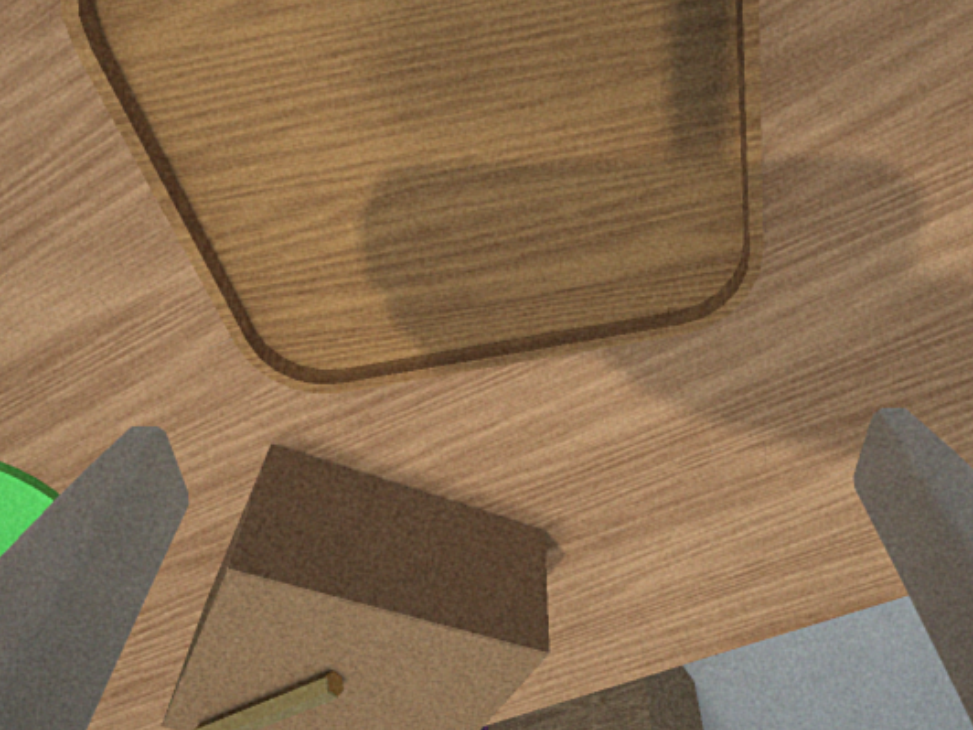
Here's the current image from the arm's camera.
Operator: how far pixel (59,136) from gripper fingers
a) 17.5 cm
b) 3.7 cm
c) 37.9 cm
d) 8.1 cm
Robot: a
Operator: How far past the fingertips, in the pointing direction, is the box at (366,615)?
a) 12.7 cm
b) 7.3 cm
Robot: b
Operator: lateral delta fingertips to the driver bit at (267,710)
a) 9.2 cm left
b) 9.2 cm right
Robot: a
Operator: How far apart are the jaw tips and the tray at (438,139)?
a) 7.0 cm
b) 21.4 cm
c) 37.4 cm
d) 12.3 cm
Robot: d
